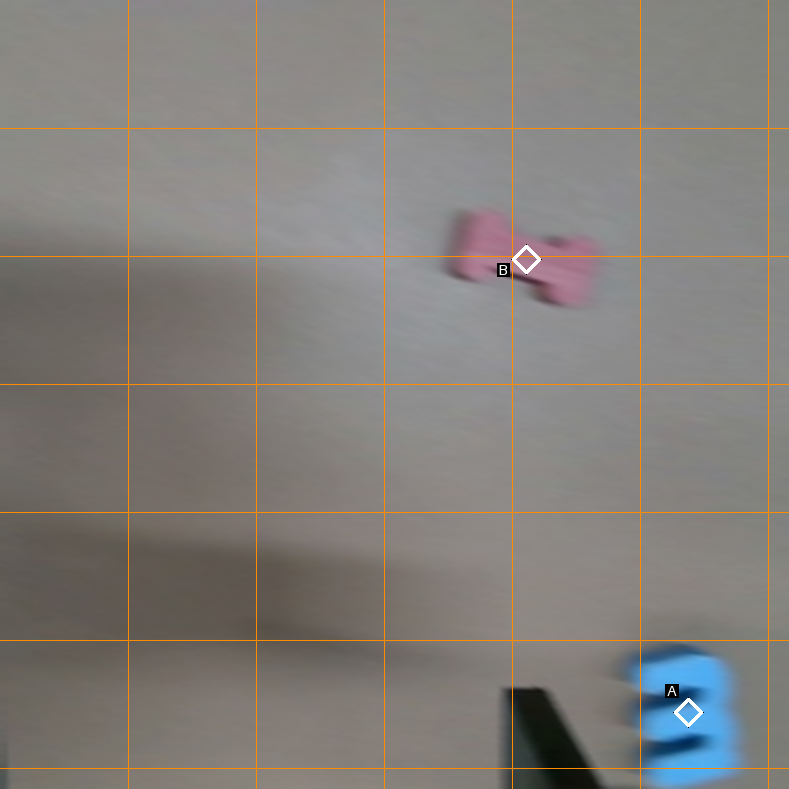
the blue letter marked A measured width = 1.0 in
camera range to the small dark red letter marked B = 8.1 in
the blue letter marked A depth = 8.9 in
